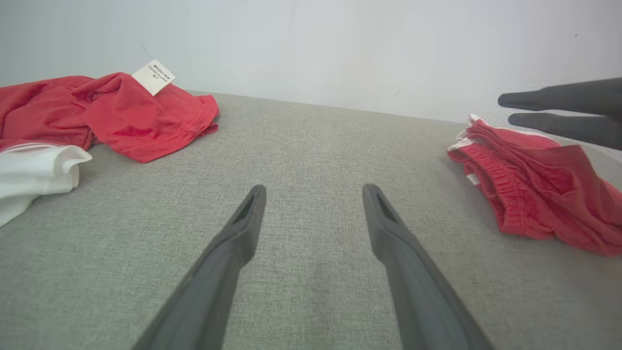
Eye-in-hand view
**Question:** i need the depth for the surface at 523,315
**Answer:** The range from the camera to the surface at 523,315 is 16.3 cm.

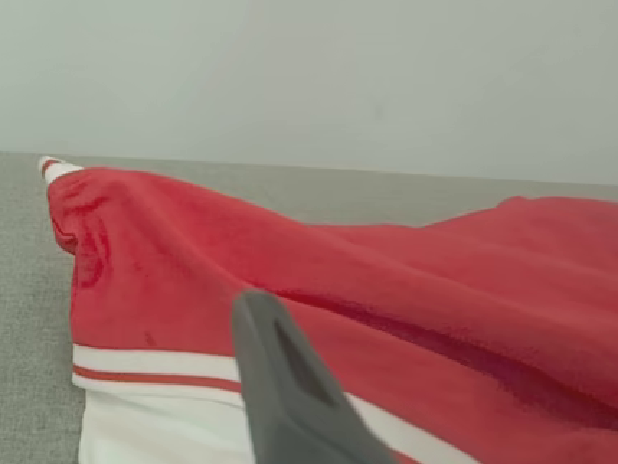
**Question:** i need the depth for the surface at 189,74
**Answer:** The range from the camera to the surface at 189,74 is 63.5 cm.

